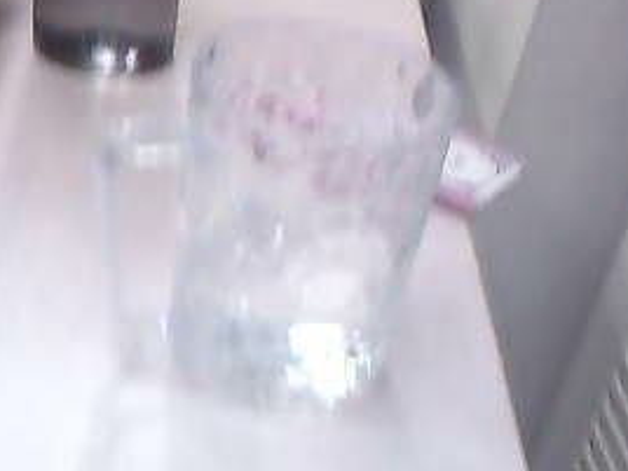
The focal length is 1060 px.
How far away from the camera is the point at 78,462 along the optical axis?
30.1 cm

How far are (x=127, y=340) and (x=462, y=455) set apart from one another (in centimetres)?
11.4

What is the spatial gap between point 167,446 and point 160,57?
264mm

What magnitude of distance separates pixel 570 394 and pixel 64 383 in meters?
0.34

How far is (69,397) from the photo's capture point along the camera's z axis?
322 mm

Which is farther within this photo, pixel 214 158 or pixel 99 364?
pixel 99 364

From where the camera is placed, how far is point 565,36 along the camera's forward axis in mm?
529

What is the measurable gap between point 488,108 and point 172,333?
0.976ft

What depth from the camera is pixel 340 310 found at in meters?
0.32

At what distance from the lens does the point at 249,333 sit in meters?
0.32

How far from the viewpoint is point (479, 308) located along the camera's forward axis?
1.322 ft

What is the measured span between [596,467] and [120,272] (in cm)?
28.4

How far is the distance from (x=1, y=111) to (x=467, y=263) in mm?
213

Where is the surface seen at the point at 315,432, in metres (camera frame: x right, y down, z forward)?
(0.000, 0.061, 0.330)

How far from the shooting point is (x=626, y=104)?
543mm

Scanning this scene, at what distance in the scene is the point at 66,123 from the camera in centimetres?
46.6

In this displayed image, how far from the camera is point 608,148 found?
0.56 m

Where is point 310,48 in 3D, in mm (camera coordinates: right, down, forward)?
(-1, -56, 326)

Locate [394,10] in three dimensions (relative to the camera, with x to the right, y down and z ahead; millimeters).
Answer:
(47, -133, 647)
